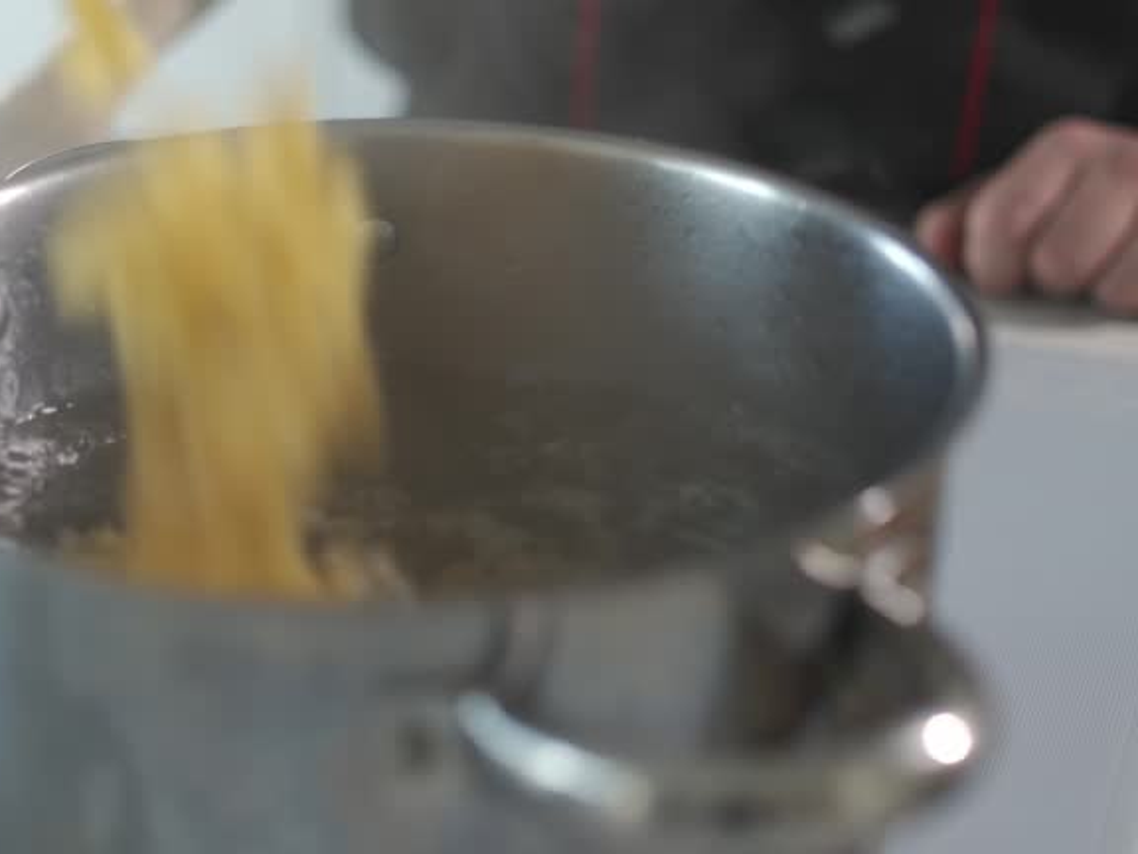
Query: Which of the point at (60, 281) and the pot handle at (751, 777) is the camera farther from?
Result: Looks like the point at (60, 281).
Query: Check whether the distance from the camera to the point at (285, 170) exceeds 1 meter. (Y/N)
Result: N
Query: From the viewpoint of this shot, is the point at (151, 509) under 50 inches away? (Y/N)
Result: Y
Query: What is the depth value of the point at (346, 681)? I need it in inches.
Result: That's 17 inches.
